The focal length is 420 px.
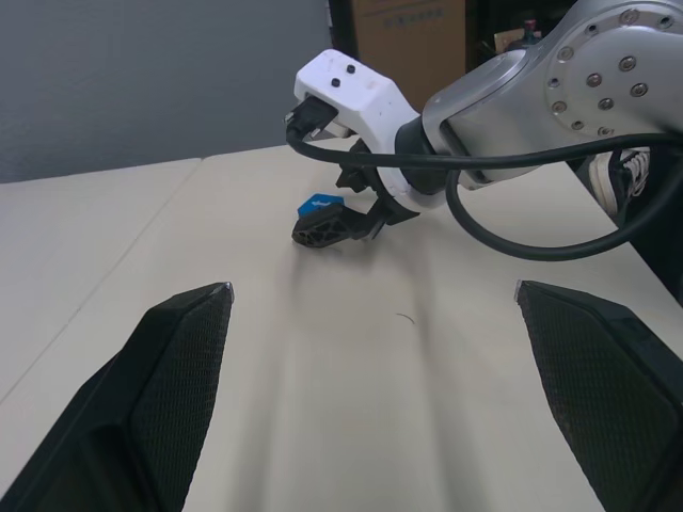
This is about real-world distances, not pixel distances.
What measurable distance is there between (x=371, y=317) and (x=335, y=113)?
0.438ft

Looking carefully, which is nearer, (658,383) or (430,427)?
(658,383)

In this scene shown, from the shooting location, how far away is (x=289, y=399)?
0.242m

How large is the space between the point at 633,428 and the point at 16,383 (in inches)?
14.27

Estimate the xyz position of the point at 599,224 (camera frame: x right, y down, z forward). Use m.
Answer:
(0.196, -0.024, 0.322)

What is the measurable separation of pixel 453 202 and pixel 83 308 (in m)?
0.319

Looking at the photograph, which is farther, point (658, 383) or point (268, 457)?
point (268, 457)

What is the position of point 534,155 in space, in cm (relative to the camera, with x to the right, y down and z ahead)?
(8.7, -4.6, 19.2)

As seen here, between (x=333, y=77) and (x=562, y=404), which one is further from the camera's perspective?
(x=333, y=77)

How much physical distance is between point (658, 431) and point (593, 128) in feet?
0.573

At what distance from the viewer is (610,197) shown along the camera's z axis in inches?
30.11

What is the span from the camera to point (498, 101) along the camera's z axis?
20.9 cm

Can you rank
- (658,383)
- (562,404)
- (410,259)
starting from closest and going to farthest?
(658,383) → (562,404) → (410,259)

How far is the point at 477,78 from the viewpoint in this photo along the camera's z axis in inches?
8.64

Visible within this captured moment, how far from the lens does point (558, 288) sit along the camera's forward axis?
0.093 metres

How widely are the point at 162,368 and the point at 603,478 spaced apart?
0.076 m

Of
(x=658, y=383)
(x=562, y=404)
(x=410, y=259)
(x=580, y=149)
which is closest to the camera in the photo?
(x=658, y=383)

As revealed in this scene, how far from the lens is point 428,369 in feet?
0.801

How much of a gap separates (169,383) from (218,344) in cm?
2.6

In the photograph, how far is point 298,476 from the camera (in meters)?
0.205

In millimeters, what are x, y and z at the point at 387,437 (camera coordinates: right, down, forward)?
(23, 93, 214)

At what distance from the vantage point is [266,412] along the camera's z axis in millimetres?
238

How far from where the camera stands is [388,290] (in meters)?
0.308
